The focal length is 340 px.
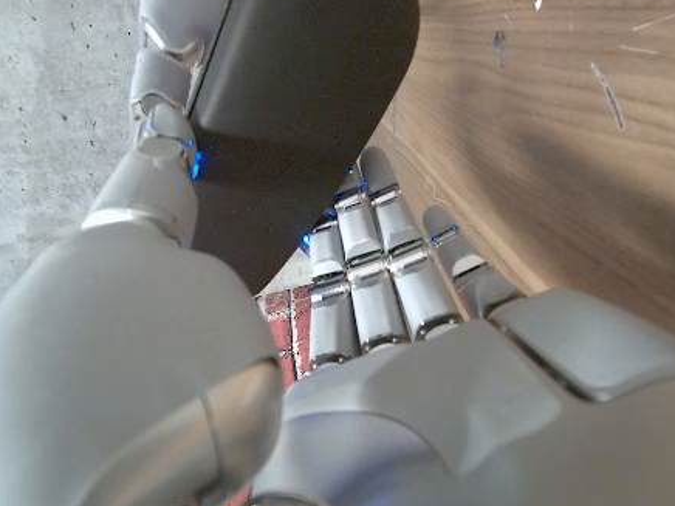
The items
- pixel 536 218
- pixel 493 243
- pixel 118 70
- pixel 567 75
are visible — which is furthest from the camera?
pixel 118 70

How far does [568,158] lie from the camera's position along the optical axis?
20.3 cm

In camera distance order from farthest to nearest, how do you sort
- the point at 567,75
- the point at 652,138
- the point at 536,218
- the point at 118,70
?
the point at 118,70 → the point at 536,218 → the point at 567,75 → the point at 652,138

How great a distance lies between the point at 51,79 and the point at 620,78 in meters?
0.817

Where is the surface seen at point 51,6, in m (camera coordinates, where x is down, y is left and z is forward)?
(-0.371, 0.470, 0.575)

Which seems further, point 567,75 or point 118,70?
point 118,70

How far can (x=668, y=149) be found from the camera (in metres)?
0.148

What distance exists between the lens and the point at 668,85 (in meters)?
0.145

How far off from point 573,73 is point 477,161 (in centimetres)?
11.3

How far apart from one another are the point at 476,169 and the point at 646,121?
0.504ft

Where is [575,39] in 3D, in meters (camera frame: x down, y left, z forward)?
(-0.105, -0.128, 0.189)

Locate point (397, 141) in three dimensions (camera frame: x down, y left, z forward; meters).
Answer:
(-0.153, -0.089, 0.522)

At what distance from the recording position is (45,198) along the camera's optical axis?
716 mm

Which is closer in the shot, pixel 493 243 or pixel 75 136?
pixel 493 243

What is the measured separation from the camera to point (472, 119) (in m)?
0.303

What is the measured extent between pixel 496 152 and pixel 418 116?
17.3cm

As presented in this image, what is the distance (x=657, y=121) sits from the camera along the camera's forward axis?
0.152 meters

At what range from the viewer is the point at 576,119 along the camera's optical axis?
194mm

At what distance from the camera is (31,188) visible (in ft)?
2.308

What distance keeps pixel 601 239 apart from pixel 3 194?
38.34 inches

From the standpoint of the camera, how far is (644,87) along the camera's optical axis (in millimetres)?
155

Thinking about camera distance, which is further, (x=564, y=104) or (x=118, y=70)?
(x=118, y=70)

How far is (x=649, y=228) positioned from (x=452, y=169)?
8.15 inches
